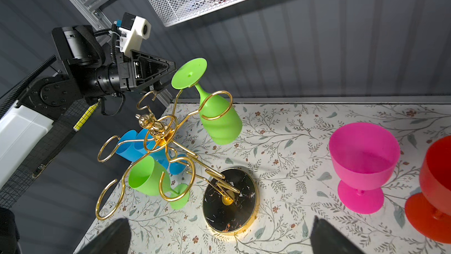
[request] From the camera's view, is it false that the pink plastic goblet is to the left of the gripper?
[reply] Yes.
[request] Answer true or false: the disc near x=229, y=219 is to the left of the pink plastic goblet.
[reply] True.
